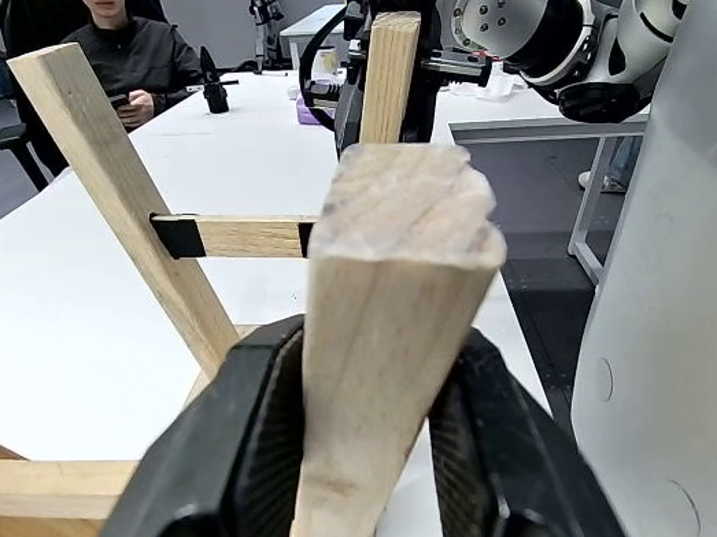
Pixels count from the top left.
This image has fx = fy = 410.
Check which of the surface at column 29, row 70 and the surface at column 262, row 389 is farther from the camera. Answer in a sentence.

The surface at column 29, row 70 is the farther one.

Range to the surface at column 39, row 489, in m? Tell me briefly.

Close to 0.145 meters.

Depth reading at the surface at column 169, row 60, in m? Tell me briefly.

Depth: 1.540 meters.

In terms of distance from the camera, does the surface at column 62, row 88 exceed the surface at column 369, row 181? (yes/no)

Yes

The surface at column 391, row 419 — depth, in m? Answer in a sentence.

It's 0.074 meters away.

